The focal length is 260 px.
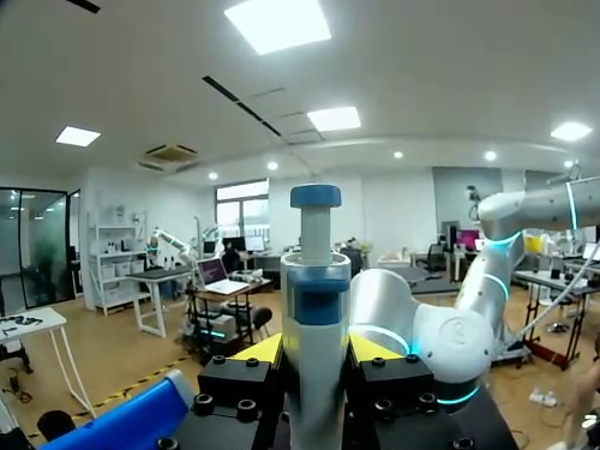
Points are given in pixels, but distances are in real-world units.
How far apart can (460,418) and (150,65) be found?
2.682 meters

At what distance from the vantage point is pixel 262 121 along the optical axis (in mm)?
3040

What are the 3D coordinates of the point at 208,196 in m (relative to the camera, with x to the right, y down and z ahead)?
(-2.461, -0.789, 6.507)

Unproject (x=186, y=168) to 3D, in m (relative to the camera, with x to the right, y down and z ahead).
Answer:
(-2.161, -1.092, 4.440)

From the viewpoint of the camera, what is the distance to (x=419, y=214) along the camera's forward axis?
4908 millimetres

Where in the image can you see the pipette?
[316, 288]

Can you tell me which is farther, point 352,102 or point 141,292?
point 141,292

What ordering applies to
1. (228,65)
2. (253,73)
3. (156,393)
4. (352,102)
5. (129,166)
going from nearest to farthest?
(156,393), (228,65), (253,73), (352,102), (129,166)

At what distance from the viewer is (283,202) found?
19.014 feet

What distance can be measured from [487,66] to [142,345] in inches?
178.83

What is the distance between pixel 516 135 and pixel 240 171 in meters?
5.139

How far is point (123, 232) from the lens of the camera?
3926 mm

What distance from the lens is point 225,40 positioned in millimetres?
1471

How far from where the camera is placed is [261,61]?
1820 mm

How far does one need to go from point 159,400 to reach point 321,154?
14.270 feet

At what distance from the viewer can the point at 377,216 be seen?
202.95 inches

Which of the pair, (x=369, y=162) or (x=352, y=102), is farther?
(x=369, y=162)

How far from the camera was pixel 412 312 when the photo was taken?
0.283m
